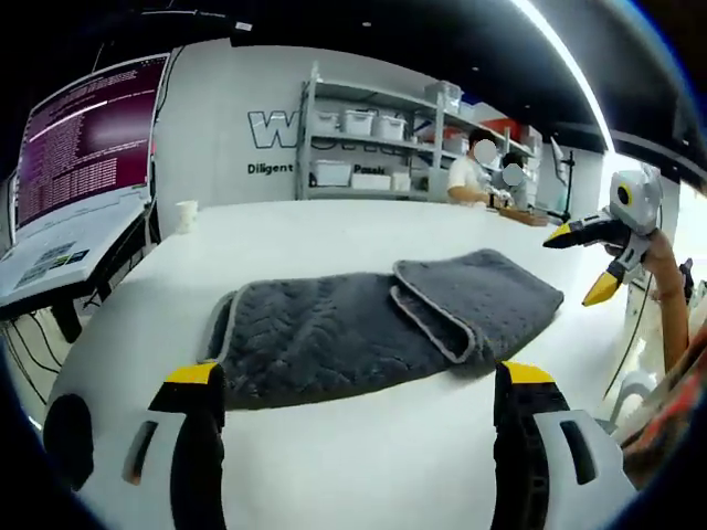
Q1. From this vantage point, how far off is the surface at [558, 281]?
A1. 38.1 cm.

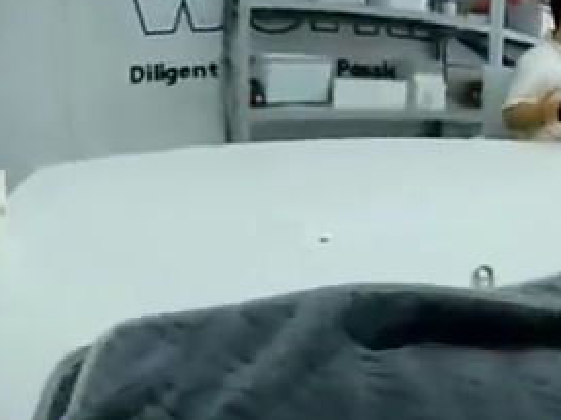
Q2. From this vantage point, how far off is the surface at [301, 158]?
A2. 87.8 cm.

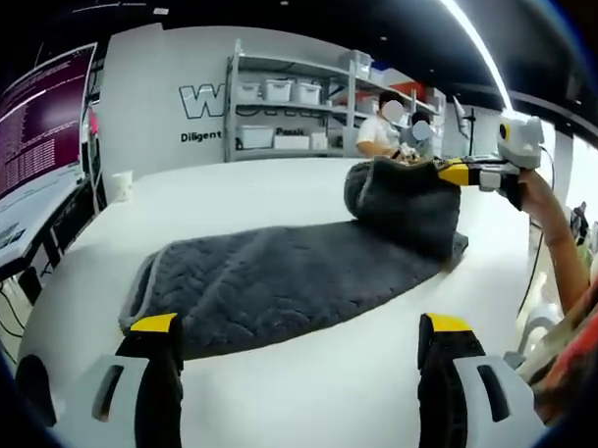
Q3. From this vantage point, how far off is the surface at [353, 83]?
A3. 224.7 cm.

